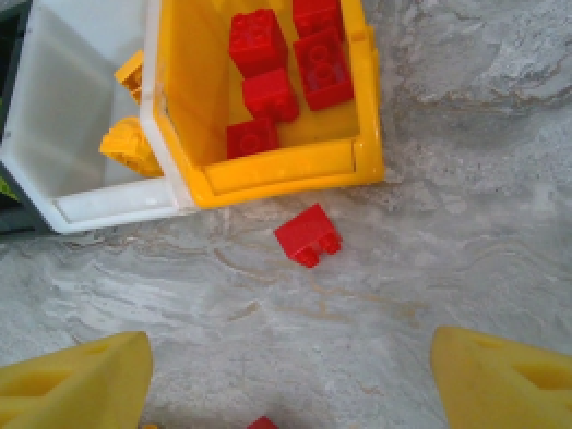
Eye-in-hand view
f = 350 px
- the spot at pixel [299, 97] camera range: 25.9cm
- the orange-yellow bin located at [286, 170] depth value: 20.6cm
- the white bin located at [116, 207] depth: 24.0cm
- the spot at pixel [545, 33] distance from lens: 22.0cm
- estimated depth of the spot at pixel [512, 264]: 19.2cm
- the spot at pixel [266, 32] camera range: 23.8cm
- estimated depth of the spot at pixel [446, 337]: 8.6cm
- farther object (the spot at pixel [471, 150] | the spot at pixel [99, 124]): the spot at pixel [99, 124]
